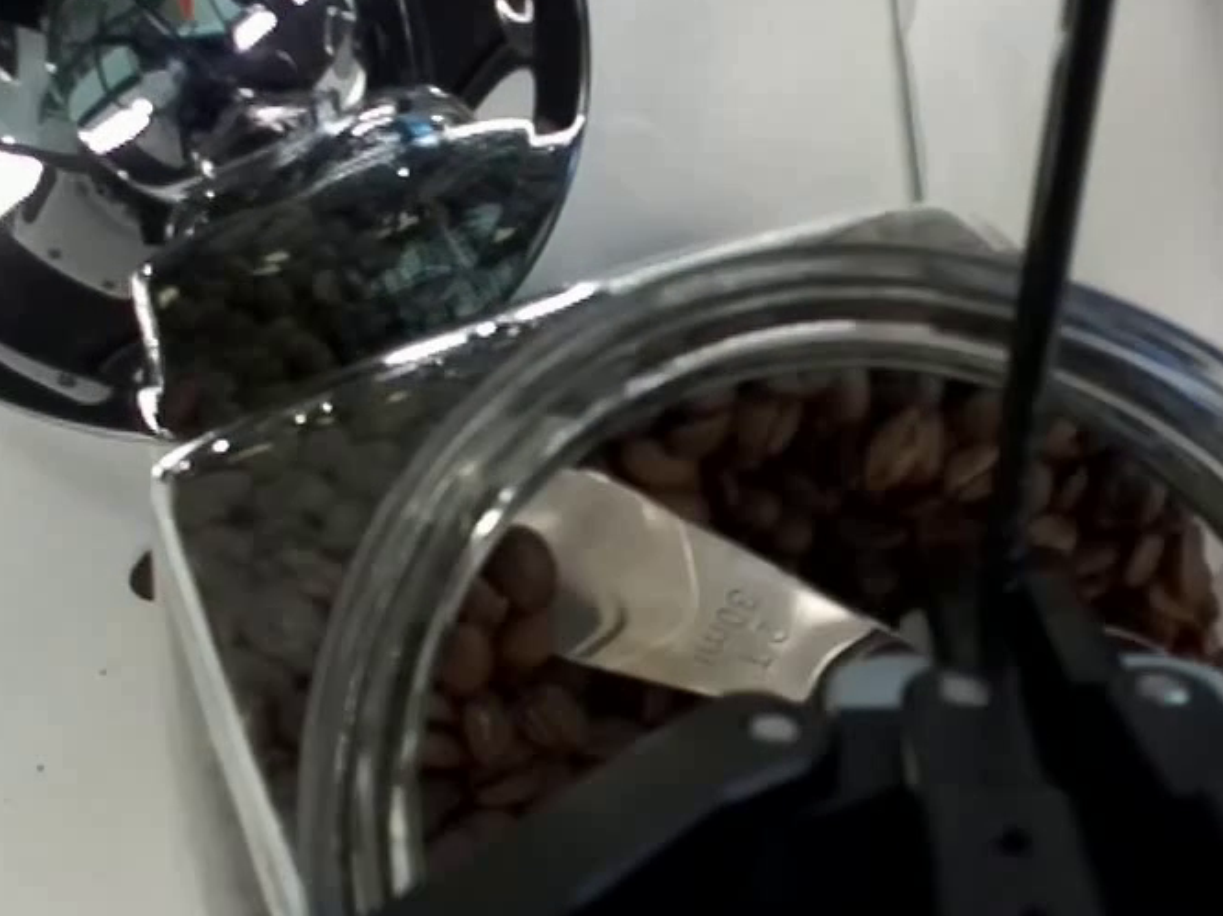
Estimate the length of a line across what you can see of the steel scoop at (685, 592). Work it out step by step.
True size ~ 2.0 cm
Endpoints: (638, 679), (716, 537)
Size in pixels = sqrt((716 - 638)**2 + (679 - 537)**2) = 162 px
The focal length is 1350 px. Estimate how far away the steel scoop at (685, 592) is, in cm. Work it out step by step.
Depth = focal length * true size / size in pixels = 1350 * 2.0 / 162 = 16.7 cm
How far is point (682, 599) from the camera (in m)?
0.171
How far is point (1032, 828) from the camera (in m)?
0.100
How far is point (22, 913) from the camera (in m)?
0.257
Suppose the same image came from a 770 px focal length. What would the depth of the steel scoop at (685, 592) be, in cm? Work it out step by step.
Depth = focal length * true size / size in pixels = 770 * 2.0 / 162 = 9.5 cm
